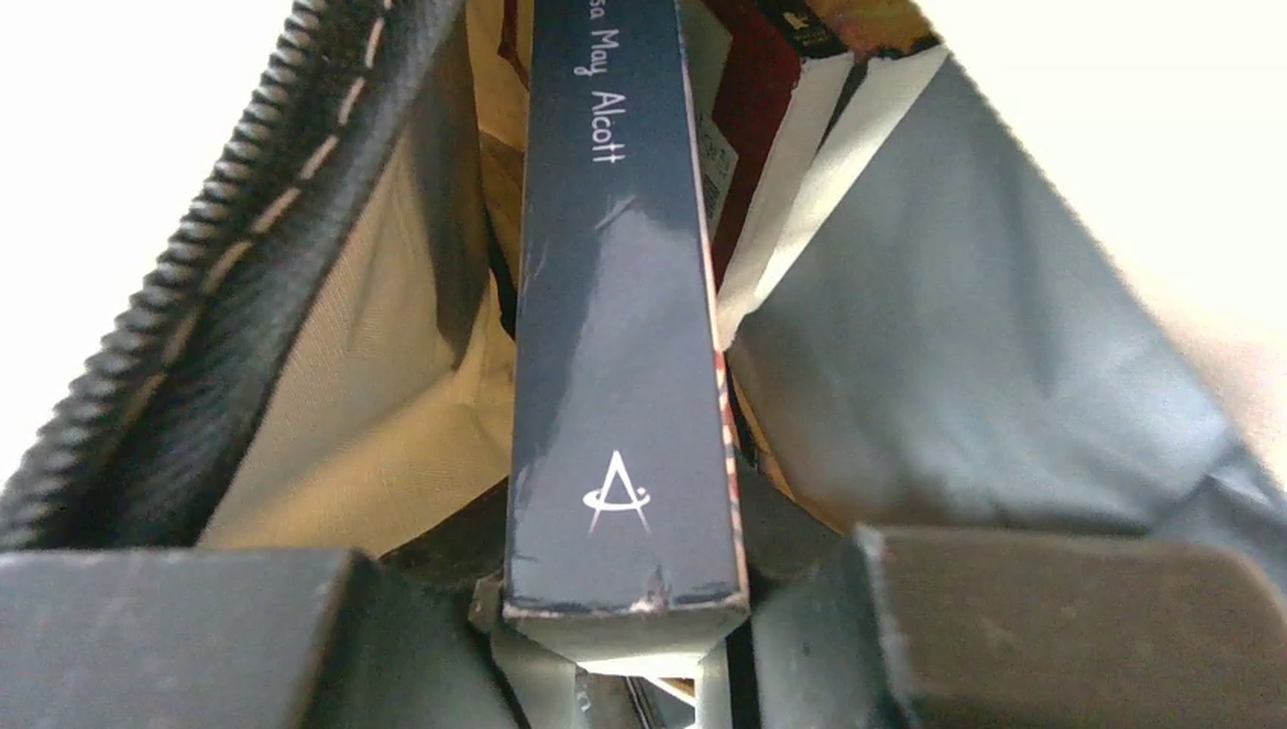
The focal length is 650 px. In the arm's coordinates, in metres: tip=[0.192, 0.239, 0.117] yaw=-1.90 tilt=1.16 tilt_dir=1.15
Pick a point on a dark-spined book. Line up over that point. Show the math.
Dark-spined book: pixel (615, 336)
Going straight down, the gripper lands at: (968, 312)
Offset right in the image ≈ 0.031 m, ignoring height (the point only appears left of the landing spot because of the viewpoint)
Offset up in the image ≈ 0.063 m, ignoring height (the point only appears below the landing spot because of the viewpoint)
Image right, in the arm's axes = (cos(yaw), sin(yaw)) = (cos(-1.90), sin(-1.90)) = (-0.323, -0.946)
Image up, in the arm's axes = (-sin(yaw), cos(yaw)) = (0.946, -0.323)
Move = offset right · image right + offset up · image up = 0.031 · (-0.323, -0.946) + 0.063 · (0.946, -0.323) = (0.050, -0.050) m
Goal = tip + move = (0.192, 0.239) + (0.050, -0.050) = (0.242, 0.189) m
Distance to move = √(0.050² + (-0.050)²) = 0.071 m
Lined up before the move (within 0.02 m)? 0.071 ≥ 0.02, so no
